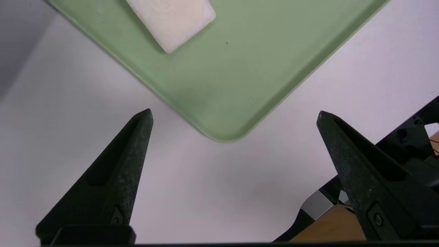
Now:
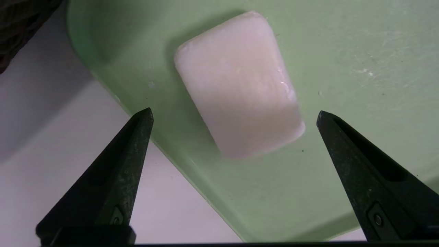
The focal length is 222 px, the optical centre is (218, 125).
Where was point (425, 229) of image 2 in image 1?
on the gripper
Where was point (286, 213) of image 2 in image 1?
[232, 103]
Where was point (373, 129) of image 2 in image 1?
[272, 15]
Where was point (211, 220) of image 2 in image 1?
[176, 124]
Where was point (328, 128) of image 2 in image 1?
on the gripper
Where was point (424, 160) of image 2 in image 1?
[316, 34]
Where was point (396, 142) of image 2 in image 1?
[292, 23]
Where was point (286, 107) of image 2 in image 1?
out of view
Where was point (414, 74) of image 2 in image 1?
out of view
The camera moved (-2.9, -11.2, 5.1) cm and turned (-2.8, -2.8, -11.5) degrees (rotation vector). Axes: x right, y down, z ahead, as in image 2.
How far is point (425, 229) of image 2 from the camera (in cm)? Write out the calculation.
Match in image 1: it moves with the camera, so can't triangulate
Depth ≈ 6.0 cm
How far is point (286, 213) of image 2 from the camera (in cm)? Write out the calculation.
Match in image 1: (232, 103)
Lens distortion: small
With the camera's turn undone = (232, 103) rotated by (2.8, 2.8, 11.5) degrees = (248, 96)
Disparity in y = 96 - 213 = -117 px
Pixels from centre = 96 - 125 = -29 px
Depth = (focal length * move down - pixels from centre * move ahead) / disparity = (222 * (-11.2) - (-29) * 5.1) / (-117) = (-2486.4 - (-147.9)) / (-117) = -2338.5 / (-117) = 20.0 cm
